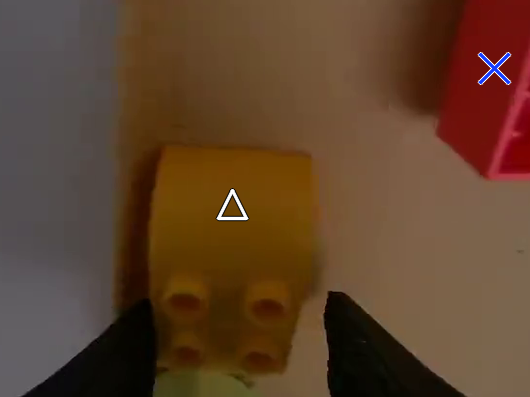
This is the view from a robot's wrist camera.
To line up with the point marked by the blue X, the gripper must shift right.
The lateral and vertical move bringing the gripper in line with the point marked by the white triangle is 2 mm to the left and 34 mm up.
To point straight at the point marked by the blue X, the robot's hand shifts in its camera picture up.
